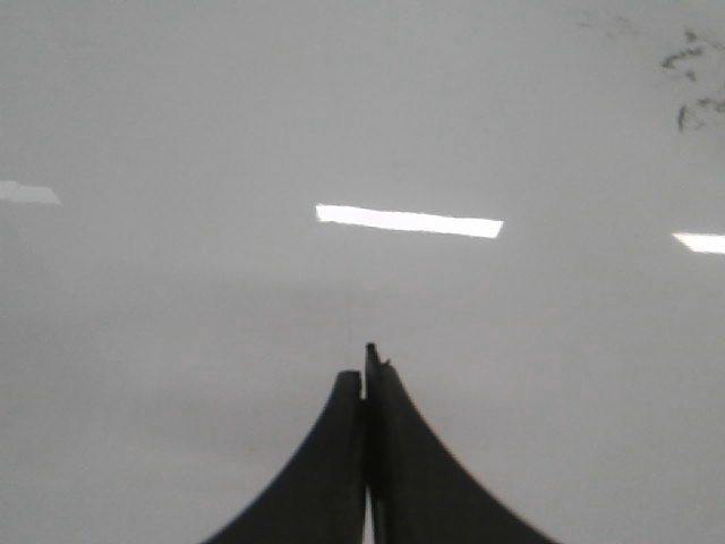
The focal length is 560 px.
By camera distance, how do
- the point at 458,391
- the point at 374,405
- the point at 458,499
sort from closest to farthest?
the point at 458,499
the point at 374,405
the point at 458,391

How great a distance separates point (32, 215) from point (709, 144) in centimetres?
37.6

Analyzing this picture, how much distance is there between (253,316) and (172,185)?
0.278 ft

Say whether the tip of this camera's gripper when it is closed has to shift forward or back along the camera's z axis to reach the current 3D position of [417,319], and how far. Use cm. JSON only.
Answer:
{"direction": "forward", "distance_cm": 18.0}

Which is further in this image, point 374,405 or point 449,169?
point 449,169

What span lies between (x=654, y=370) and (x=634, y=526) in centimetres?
8.2

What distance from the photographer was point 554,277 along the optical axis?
29.9cm

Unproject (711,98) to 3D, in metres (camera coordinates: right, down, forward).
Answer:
(0.196, -0.090, 0.313)

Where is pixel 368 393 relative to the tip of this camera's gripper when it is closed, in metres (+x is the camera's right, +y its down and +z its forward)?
(-0.001, -0.006, -0.011)

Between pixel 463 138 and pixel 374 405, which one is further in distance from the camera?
pixel 463 138

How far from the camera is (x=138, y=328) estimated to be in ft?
1.006

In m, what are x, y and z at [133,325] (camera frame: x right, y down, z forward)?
(-0.123, 0.037, 0.307)

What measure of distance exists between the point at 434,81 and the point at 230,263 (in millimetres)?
151

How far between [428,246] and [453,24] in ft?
0.414

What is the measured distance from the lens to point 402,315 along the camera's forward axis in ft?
0.972

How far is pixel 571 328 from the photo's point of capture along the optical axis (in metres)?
0.296

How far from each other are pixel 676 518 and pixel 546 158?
0.661 ft

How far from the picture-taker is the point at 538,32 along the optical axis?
315mm

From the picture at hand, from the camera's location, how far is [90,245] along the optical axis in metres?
0.309

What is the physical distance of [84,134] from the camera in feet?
1.017

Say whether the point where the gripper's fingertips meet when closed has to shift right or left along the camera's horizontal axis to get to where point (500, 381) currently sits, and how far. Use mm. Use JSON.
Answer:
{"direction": "right", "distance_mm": 71}

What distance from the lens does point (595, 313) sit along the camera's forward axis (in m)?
0.297

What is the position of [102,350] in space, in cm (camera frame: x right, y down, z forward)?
(-14.1, 5.0, 30.8)

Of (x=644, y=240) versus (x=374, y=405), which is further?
(x=644, y=240)

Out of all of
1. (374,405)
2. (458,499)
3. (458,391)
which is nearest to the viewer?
(458,499)

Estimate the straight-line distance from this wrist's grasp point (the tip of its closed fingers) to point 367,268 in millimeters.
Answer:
185

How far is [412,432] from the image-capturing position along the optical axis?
8.7cm
